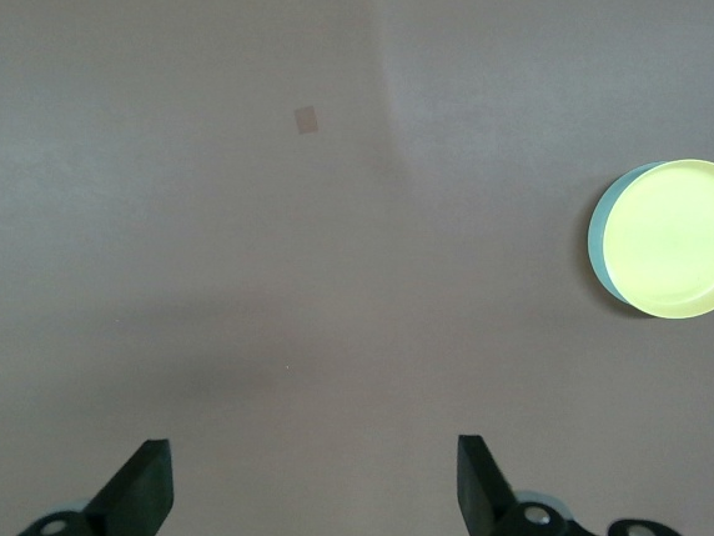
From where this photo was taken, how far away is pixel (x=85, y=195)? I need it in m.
0.579
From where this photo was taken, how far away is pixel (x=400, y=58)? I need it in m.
0.560
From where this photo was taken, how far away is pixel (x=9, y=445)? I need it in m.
0.627
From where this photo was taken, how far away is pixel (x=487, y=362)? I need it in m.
0.617
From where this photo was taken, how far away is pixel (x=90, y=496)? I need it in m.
0.638
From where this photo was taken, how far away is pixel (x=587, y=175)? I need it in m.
0.583
